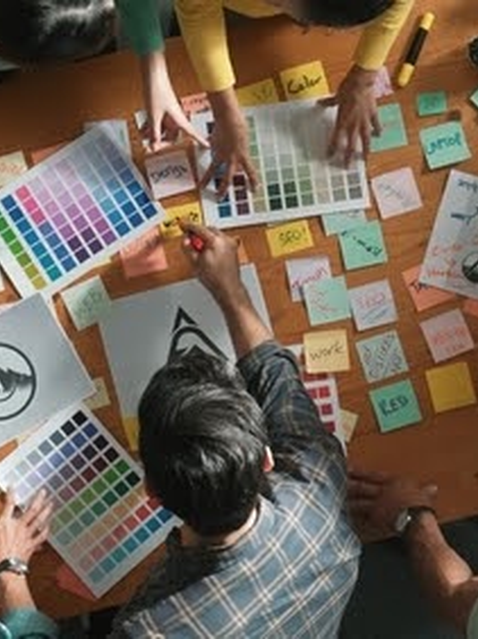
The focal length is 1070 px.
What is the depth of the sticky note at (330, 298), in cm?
164.0
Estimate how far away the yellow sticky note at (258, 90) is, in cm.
169.6
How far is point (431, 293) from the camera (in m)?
1.65
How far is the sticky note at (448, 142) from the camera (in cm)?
167.5
